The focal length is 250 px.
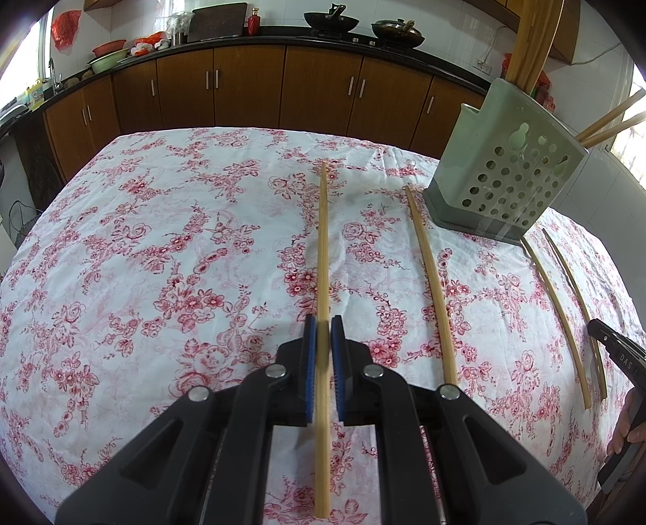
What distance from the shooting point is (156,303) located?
11.8 cm

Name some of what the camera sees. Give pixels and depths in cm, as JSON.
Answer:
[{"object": "floral tablecloth", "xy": [162, 263], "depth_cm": 13.4}]

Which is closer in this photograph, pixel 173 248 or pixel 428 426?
pixel 428 426

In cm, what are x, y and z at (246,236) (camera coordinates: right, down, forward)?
(-5.0, -1.8, 15.9)

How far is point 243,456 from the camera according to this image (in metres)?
0.042

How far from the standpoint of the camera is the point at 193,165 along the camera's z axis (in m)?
0.206

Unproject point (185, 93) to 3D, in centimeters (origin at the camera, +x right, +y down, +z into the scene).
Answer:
(-74.1, -92.2, 95.9)

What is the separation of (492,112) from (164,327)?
0.245m

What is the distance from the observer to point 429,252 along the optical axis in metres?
0.171

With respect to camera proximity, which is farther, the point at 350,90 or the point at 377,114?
the point at 377,114

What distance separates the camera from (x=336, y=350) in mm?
92

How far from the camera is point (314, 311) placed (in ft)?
0.435

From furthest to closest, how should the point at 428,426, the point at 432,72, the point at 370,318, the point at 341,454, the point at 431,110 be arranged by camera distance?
the point at 431,110 → the point at 432,72 → the point at 370,318 → the point at 341,454 → the point at 428,426

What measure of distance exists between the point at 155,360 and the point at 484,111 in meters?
0.258

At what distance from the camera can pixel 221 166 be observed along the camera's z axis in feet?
0.681

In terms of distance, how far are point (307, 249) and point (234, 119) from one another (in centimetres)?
131.6

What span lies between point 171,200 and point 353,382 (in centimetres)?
18.9

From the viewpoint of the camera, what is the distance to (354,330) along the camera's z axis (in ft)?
0.425
